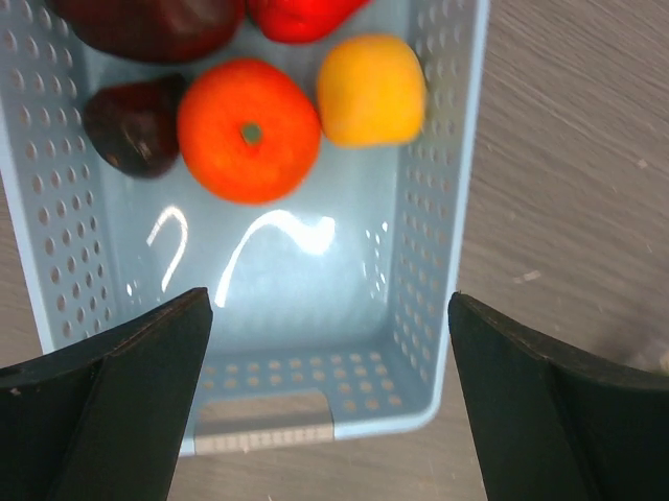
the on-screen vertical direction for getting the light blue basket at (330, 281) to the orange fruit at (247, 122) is up
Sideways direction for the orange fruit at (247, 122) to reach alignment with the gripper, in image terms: right.
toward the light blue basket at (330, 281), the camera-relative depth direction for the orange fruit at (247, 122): farther
